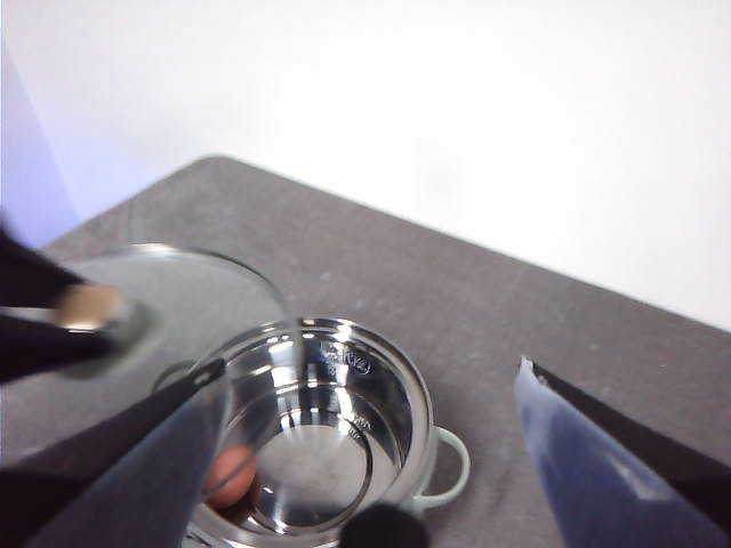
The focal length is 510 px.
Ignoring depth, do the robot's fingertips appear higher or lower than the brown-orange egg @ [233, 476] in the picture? higher
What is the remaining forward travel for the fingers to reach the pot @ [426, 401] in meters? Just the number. 0.282
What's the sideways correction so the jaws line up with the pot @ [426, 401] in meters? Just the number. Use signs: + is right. +0.049
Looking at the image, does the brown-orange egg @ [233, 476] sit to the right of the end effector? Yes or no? no
